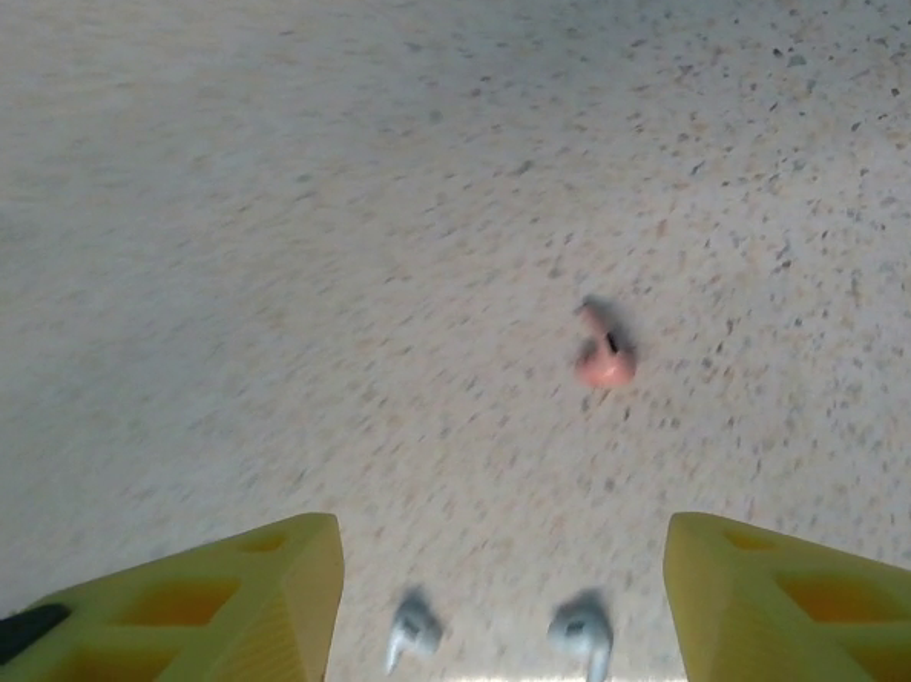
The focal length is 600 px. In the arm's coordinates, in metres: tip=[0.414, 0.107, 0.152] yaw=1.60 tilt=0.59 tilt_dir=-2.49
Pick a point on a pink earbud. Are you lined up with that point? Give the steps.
Pink earbud: pixel (605, 363)
Going straight down, the gripper lands at: (637, 414)
Gap right in the picture ~ -0.010 m
Gap up in the picture ~ 0.019 m
Picture right, in the arm's axes = (cos(yaw), sin(yaw)) = (cos(1.60), sin(1.60)) = (-0.029, 1.000)
Picture up, in the arm's axes = (-sin(yaw), cos(yaw)) = (-1.000, -0.029)
Move = gap right * picture right + gap up * picture up = -0.010 * (-0.029, 1.000) + 0.019 * (-1.000, -0.029) = (-0.019, -0.011) m
New position = tip + move = (0.414, 0.107) + (-0.019, -0.011) = (0.395, 0.096) m
Distance to move = sqrt((-0.019)**2 + (-0.011)**2) = 0.022 m
Lined up (within 0.02 m)? 0.022 >= 0.02, so no
